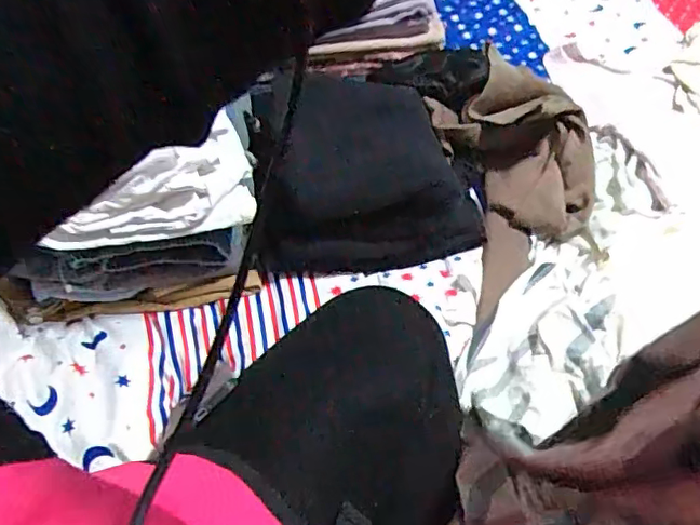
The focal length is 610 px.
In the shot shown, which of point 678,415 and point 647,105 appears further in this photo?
point 647,105

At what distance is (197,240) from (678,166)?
2.433ft

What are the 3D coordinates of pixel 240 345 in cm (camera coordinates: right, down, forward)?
(-13.1, 9.9, 73.5)

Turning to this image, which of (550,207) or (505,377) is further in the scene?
(550,207)

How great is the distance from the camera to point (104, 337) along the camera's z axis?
2.324ft

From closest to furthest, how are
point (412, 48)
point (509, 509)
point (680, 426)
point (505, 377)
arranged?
1. point (680, 426)
2. point (509, 509)
3. point (505, 377)
4. point (412, 48)

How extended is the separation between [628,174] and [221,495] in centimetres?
64.5

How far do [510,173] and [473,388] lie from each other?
1.153ft

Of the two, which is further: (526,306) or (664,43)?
(664,43)

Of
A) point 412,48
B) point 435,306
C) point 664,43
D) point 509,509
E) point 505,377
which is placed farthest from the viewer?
point 664,43

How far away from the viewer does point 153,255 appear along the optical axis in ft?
2.24

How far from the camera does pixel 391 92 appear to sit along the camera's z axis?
0.90 metres

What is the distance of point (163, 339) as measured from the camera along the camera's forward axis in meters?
0.72

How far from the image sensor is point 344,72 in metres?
1.00

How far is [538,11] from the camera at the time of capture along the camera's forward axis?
3.872 feet

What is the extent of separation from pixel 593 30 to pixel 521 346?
0.81 meters

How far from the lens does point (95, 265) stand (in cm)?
66.6

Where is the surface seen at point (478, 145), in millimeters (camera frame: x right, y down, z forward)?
(183, -168, 881)

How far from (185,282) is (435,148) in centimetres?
37.5

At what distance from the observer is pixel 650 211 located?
2.527ft

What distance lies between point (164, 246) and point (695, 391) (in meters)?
0.55

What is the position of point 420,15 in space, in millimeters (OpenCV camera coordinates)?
(111, -387, 964)

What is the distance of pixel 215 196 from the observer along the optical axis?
665 mm
